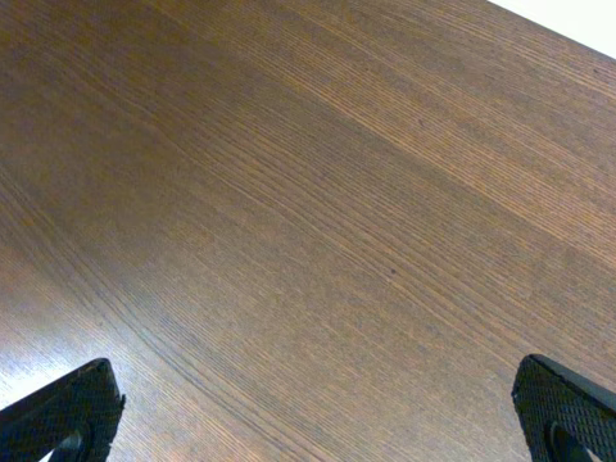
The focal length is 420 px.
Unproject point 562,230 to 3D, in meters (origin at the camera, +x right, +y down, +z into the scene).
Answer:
(0.201, -0.001, 0.320)

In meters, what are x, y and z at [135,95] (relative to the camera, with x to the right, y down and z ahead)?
(-0.169, -0.133, 0.412)

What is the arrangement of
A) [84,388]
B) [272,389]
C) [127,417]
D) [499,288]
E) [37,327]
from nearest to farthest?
[84,388]
[499,288]
[272,389]
[127,417]
[37,327]

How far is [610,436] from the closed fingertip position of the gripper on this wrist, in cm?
5.5

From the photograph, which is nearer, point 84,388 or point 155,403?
point 84,388

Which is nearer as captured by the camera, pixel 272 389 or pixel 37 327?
pixel 272 389

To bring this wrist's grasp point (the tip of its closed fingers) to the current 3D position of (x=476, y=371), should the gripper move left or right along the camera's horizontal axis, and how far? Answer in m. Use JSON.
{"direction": "right", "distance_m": 0.130}

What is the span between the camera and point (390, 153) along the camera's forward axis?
355 millimetres

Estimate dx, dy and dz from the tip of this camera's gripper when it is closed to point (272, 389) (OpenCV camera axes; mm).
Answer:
(-32, 99, 254)

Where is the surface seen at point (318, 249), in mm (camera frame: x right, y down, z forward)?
(10, 16, 357)

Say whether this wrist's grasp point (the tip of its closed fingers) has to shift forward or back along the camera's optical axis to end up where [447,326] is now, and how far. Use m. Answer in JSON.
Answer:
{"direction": "forward", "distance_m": 0.233}

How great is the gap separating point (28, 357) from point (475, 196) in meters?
0.432

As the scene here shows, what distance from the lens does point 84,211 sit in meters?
0.407

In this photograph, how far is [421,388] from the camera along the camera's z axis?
326 millimetres

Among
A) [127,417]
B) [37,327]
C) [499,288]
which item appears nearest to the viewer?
[499,288]

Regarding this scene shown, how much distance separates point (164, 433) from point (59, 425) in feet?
1.083

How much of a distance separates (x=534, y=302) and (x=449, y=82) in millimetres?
194

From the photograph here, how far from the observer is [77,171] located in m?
0.414

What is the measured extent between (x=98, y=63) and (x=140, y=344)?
0.283m

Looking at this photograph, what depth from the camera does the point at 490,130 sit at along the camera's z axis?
340 mm

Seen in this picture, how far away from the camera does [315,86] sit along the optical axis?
0.376 meters

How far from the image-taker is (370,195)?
0.354 m

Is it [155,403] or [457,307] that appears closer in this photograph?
[457,307]

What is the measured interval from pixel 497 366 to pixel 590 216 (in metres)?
0.139

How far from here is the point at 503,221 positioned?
330 millimetres

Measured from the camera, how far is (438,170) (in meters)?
0.345

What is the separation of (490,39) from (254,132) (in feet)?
0.724
